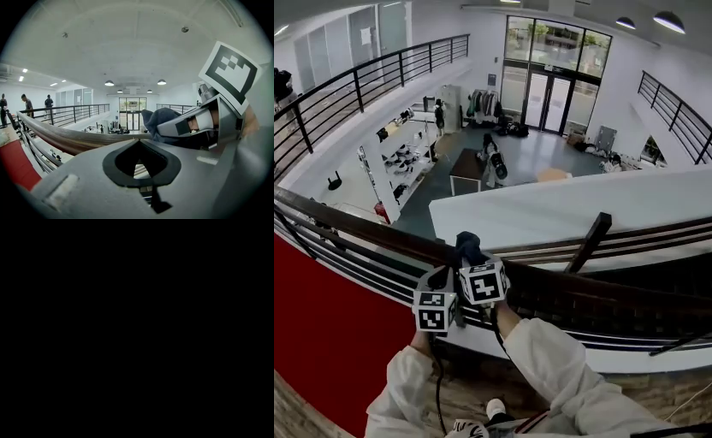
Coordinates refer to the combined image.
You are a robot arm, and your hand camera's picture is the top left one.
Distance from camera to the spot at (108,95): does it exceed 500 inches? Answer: no
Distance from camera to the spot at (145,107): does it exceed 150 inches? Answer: yes
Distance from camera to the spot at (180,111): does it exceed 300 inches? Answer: no
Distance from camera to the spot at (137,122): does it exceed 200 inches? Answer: yes
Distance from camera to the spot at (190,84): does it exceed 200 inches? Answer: no
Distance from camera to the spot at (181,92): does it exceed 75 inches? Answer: yes
